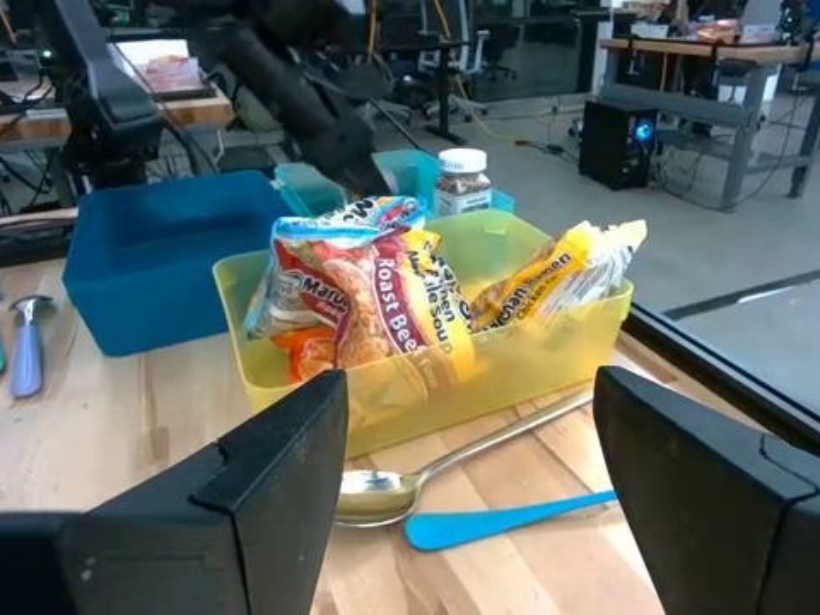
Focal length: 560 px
Q1. Tell me the end-effector-frame translation to the metal spoon at <378, 494>.
(1) right: 1.5 inches, up: 5.3 inches, forward: 5.3 inches
(2) left: 1.5 inches, down: 5.3 inches, forward: 5.3 inches
(3) left: 1.5 inches, up: 5.3 inches, forward: 5.3 inches
(4) right: 1.5 inches, down: 5.3 inches, forward: 5.3 inches
A1. (2) left: 1.5 inches, down: 5.3 inches, forward: 5.3 inches

Q2. Left or right of the gripper: the yellow bin at <538, 356>?
(1) left
(2) right
A2. (2) right

Q3. In this picture, how far from the camera is the yellow bin at <538, 356>?
(1) 7.9 inches
(2) 13.7 inches
(3) 4.5 inches
A3. (2) 13.7 inches

